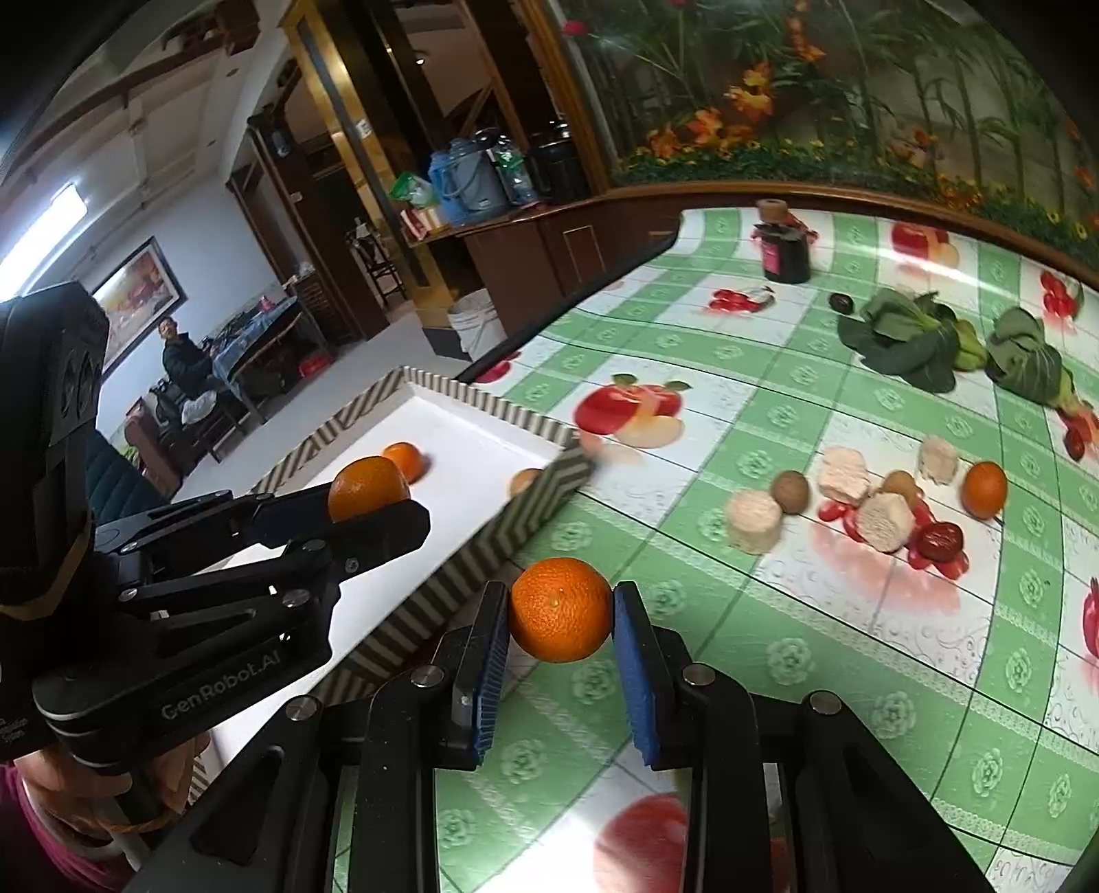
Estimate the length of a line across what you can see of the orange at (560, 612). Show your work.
True size: about 3.0 cm
Edges: (560, 557), (560, 661)
Apparent size = 661 - 557 = 104 px
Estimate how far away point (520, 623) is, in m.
0.112
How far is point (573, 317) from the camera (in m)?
0.433
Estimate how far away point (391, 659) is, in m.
0.201
